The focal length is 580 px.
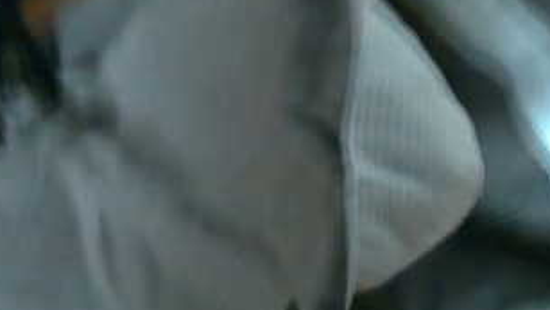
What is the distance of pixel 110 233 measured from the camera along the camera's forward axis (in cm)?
40.4

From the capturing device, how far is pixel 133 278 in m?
0.39

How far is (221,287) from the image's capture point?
36.8 centimetres

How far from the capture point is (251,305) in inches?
14.03

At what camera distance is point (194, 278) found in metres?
0.38
